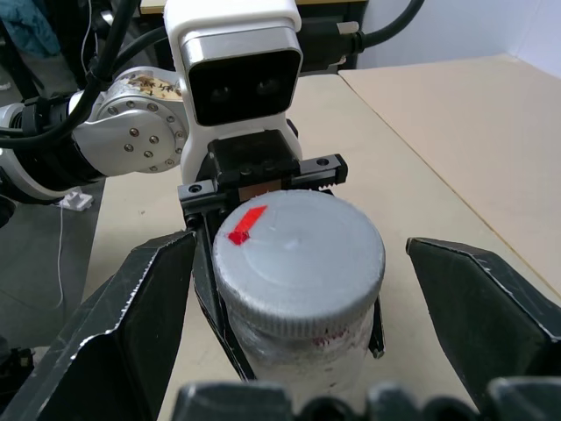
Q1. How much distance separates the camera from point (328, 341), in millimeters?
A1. The camera is 87 mm from point (328, 341).

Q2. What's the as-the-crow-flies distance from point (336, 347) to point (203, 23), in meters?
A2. Roughly 0.108 m in a straight line.

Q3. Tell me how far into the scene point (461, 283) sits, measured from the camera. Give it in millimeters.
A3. Maybe 77 mm.

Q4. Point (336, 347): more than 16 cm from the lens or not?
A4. No

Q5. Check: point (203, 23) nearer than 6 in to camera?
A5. Yes

